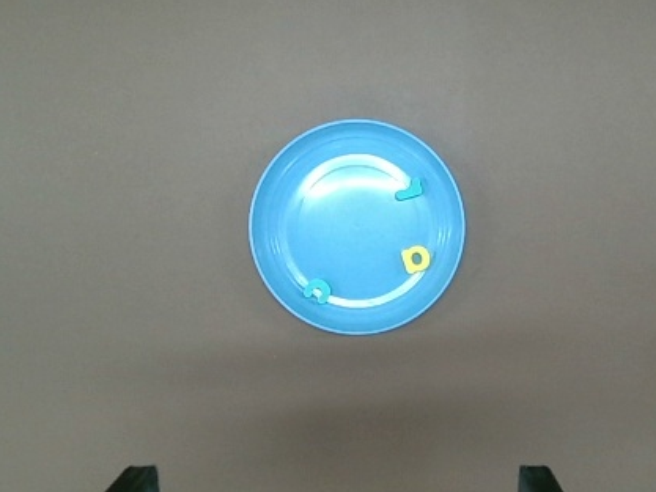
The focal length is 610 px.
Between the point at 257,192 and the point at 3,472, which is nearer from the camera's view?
the point at 257,192

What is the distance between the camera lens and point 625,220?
0.566 m

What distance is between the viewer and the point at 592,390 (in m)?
0.575

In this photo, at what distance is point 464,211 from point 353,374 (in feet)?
0.625

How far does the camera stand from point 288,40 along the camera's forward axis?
22.76 inches

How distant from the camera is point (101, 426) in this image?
60.6 centimetres

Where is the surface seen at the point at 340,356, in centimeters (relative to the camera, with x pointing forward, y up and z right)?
(58.9, -10.6, 1.3)

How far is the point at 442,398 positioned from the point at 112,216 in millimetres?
361

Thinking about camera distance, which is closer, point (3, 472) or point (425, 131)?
point (425, 131)

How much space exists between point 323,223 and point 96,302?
0.754ft

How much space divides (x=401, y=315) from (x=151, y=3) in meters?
0.374

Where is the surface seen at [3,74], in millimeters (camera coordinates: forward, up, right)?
(596, 161, -303)

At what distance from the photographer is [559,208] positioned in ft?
1.868

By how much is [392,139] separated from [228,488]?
0.371m

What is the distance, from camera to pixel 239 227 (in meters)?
0.589

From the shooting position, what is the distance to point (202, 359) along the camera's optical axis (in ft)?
1.959

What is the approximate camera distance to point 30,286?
0.604 meters

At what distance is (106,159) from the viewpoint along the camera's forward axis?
594mm

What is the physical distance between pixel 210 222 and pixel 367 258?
15.3cm

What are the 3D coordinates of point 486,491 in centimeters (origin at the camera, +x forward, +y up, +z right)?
(58.6, -24.2, 15.6)

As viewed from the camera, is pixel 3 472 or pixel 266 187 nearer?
pixel 266 187
